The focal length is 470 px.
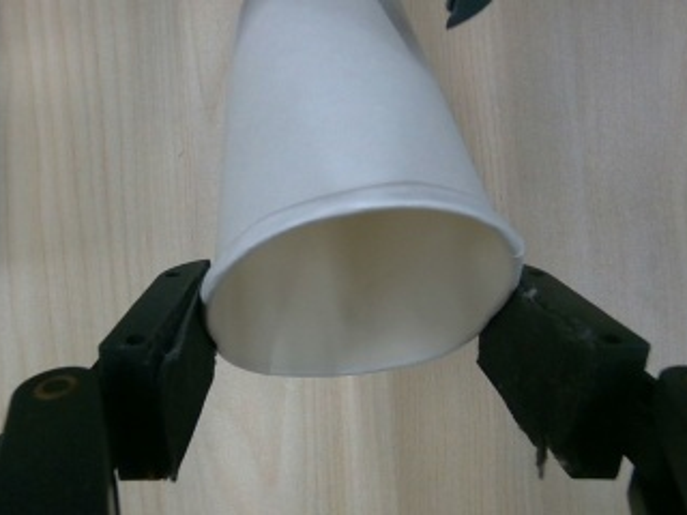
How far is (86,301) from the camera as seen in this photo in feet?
0.661

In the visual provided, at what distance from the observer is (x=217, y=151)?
0.200 meters

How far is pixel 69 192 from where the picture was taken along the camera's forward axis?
8.02 inches

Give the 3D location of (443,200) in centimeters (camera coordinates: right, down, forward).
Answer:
(1.3, -0.8, 6.3)

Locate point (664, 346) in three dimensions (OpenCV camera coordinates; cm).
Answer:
(12.2, 3.4, 18.6)

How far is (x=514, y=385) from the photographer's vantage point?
78 millimetres

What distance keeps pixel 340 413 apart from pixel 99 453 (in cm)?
14.9

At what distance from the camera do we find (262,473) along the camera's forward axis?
19.4 cm

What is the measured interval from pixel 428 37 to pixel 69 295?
0.631ft

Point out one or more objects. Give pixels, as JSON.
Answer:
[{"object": "cup", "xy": [361, 290]}]

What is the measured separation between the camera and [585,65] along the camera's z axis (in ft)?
0.626

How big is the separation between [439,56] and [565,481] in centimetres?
17.7

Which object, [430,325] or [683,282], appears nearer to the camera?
[430,325]

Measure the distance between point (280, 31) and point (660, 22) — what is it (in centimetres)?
17.5

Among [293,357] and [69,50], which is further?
[69,50]

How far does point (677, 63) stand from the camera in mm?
189

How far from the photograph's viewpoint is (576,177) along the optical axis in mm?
190

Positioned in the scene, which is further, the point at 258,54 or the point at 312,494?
the point at 312,494
